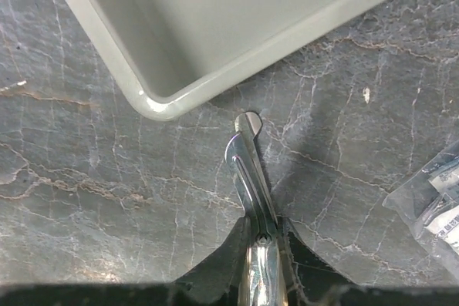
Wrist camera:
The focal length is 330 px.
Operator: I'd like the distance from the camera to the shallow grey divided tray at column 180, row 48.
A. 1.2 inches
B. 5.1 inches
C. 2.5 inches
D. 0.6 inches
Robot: B. 5.1 inches
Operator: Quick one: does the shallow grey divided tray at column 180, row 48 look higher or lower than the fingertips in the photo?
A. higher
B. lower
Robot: A. higher
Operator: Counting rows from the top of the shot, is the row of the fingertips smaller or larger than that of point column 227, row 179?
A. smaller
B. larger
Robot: B. larger
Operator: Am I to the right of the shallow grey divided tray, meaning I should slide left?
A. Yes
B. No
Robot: A. Yes
